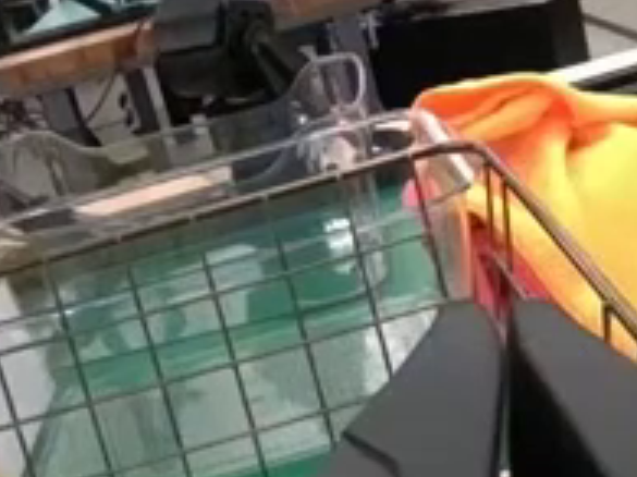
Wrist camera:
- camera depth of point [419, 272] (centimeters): 43.8
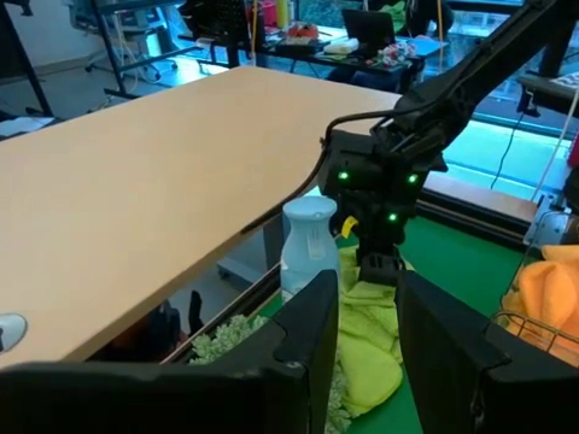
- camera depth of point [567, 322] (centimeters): 39.6
